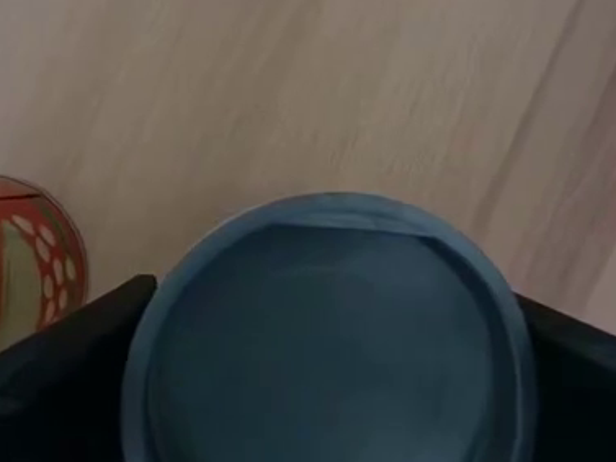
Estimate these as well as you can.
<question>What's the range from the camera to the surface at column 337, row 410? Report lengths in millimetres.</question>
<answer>Estimated at 90 mm.</answer>
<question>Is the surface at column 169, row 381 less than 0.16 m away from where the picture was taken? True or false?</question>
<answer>true</answer>
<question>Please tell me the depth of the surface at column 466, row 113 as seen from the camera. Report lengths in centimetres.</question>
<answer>16.3 cm, roughly.</answer>
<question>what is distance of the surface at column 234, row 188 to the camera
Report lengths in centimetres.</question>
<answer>Around 17.2 cm.</answer>
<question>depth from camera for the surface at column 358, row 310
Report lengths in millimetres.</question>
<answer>Close to 89 mm.</answer>
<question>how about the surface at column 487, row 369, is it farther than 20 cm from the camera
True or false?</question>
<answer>false</answer>
